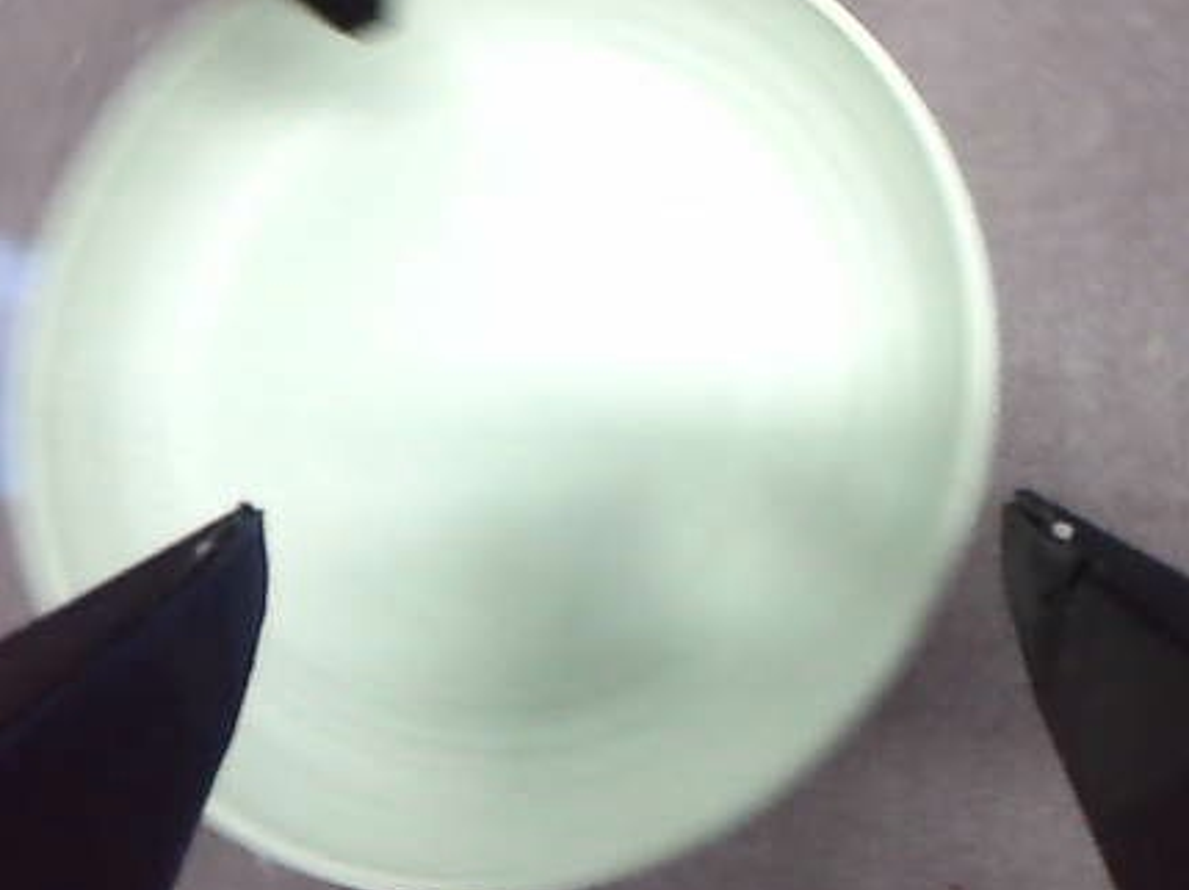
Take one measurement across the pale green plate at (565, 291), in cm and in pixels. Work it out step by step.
Real size ≈ 19.0 cm
Edge pixels: (211, 8), (807, 764)
Apparent size = √((807 − 211)² + (764 − 8)²) = 963 px
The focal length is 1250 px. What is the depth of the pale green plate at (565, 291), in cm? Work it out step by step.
Distance = focal length × real size / apparent size = 1250 × 19.0 / 963 = 24.7 cm
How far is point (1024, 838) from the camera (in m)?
0.30
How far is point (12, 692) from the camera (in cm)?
9.0
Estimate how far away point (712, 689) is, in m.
0.23
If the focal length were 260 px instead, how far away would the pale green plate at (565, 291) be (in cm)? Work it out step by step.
Distance = focal length × real size / apparent size = 260 × 19.0 / 963 = 5.1 cm
